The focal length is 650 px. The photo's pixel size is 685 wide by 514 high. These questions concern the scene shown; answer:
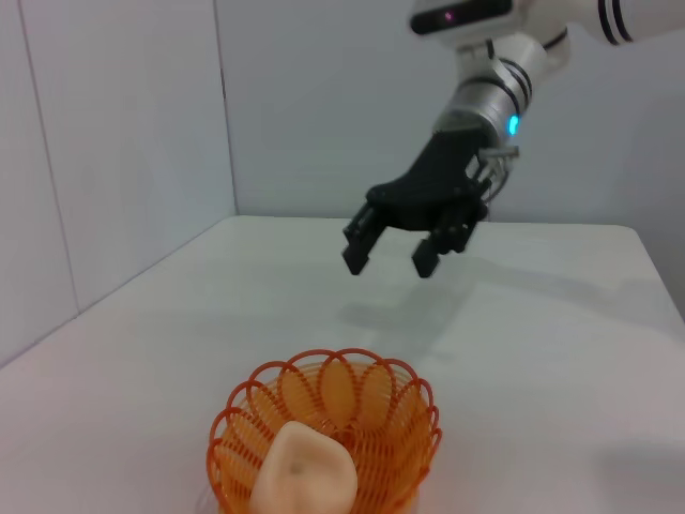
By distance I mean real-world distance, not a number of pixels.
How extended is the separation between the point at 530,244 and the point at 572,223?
0.363 feet

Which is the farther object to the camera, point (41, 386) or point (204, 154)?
point (204, 154)

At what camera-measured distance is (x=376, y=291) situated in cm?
70.9

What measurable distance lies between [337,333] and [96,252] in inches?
10.90

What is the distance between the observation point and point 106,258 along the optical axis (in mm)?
711

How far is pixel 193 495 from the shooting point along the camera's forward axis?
0.410 m

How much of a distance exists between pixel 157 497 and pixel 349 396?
13.4 centimetres

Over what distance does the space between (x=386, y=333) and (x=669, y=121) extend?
1.628ft

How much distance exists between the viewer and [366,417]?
0.416 meters

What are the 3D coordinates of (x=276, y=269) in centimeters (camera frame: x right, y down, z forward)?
(-7.1, 1.2, 78.9)

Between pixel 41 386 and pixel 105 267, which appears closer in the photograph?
pixel 41 386

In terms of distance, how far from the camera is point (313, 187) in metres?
0.981

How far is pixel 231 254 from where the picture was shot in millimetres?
847

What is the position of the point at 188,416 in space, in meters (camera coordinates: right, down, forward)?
(-0.110, 0.118, 0.494)

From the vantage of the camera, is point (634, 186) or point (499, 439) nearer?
point (499, 439)

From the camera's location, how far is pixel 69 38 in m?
0.633

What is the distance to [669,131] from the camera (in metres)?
0.836

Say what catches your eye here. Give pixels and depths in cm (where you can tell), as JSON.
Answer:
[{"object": "pastry", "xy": [306, 471]}, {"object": "basket", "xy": [344, 422], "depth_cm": 42.0}]
